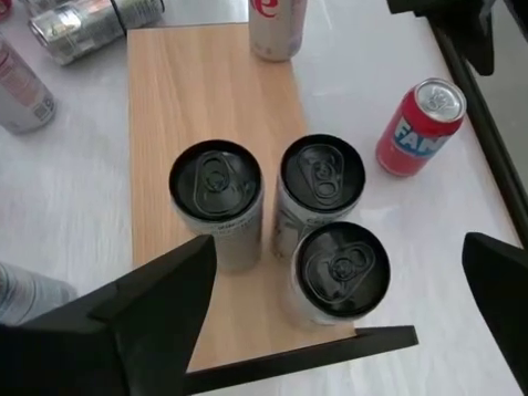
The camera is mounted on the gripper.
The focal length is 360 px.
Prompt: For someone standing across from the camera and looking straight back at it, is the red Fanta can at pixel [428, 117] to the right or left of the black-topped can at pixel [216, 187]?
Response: left

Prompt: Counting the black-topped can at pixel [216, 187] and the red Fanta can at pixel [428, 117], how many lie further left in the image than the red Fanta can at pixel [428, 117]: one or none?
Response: one

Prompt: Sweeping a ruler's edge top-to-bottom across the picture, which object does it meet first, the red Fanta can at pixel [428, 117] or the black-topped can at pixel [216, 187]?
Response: the red Fanta can

